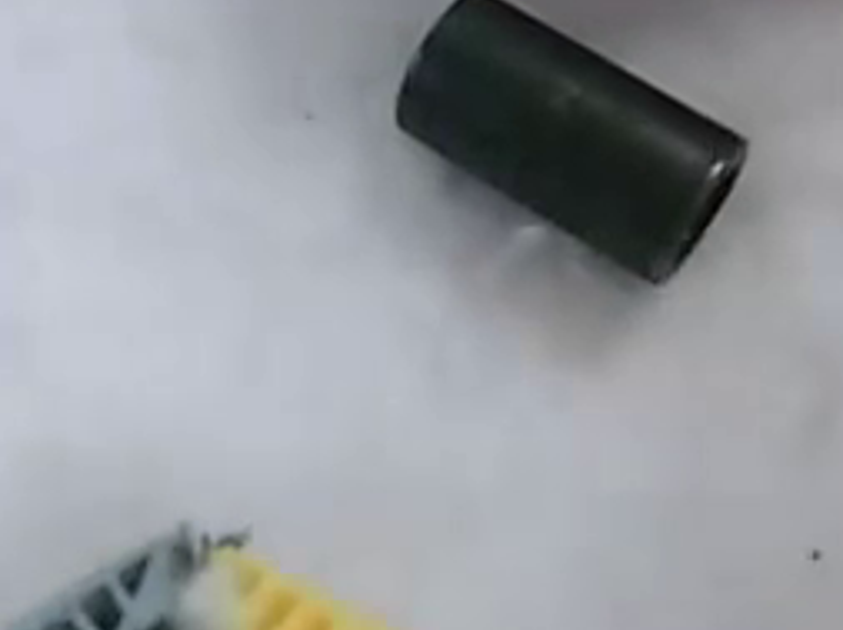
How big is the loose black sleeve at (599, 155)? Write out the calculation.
Physical span ≈ 3.8 cm
Edge pixels: (416, 50), (711, 219)
Span in pixels = √((711 − 416)² + (219 − 50)²) = 340 px
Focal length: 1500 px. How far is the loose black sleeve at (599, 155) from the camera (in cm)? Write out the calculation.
Distance from the camera = focal length × physical span / span in pixels = 1500 × 3.8 / 340 = 16.8 cm
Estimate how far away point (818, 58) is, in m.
0.178
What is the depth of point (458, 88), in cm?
16.9
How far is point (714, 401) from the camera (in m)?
0.165
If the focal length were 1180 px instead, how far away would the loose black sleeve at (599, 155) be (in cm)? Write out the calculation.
Distance from the camera = focal length × physical span / span in pixels = 1180 × 3.8 / 340 = 13.2 cm
